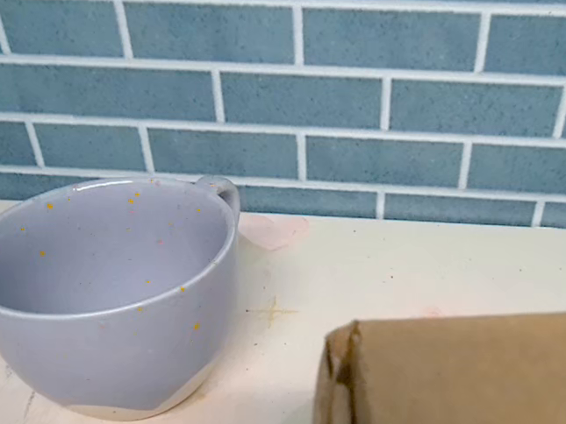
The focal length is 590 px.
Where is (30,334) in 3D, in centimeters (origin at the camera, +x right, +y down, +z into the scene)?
(-10.0, 4.8, 24.4)

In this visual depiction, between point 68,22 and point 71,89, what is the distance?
4.6 centimetres

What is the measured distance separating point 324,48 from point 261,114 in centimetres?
6.6

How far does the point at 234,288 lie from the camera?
287 millimetres

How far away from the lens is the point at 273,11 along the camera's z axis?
436 mm

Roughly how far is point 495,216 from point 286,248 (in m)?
0.179

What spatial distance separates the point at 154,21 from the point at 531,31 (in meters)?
0.260

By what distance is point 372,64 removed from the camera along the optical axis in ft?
1.433

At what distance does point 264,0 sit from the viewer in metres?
0.435

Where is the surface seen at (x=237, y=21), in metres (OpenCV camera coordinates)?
(-0.028, -0.118, 0.444)

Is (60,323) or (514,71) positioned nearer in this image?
(60,323)

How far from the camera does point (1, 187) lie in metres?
0.538

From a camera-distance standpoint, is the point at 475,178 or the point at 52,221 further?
the point at 475,178

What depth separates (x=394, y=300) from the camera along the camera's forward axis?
353mm

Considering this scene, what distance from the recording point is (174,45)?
0.461 m

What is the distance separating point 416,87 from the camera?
0.436 m

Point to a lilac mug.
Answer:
(107, 298)
